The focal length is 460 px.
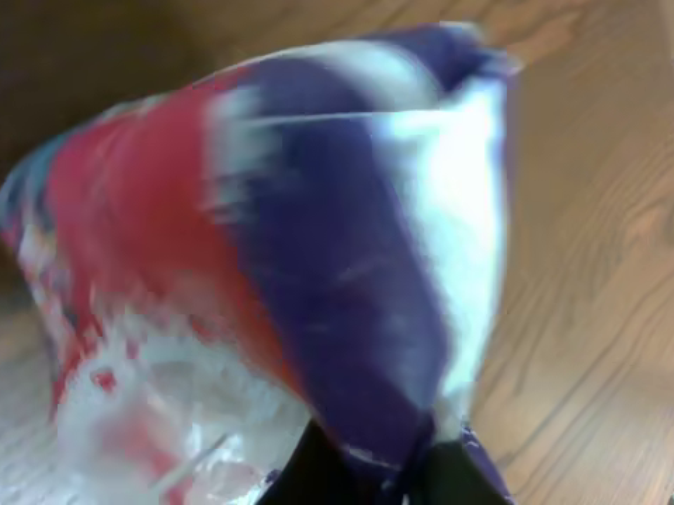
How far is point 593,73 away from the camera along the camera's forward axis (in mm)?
336

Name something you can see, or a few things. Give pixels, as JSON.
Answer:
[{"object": "crinkly pink-and-purple plastic packet", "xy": [274, 253]}]

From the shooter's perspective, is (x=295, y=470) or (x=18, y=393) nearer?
(x=295, y=470)

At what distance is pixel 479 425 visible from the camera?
0.852 ft

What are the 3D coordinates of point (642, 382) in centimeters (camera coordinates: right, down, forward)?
(27.4, 11.7, 38.9)

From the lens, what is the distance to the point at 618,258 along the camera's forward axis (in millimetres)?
361

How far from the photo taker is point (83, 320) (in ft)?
0.411

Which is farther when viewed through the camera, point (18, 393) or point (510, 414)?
point (510, 414)

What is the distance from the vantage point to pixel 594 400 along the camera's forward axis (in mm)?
337

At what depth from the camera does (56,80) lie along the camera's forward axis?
5.69 inches

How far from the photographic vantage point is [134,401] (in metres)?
0.128

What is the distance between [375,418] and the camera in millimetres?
68

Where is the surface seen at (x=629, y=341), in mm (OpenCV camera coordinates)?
(252, 77, 373)

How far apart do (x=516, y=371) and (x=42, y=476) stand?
24.3 cm

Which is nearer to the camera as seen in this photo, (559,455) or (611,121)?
(559,455)

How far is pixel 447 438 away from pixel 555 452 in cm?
29.6

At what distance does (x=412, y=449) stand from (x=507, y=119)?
254 mm

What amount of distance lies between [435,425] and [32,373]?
0.129 metres
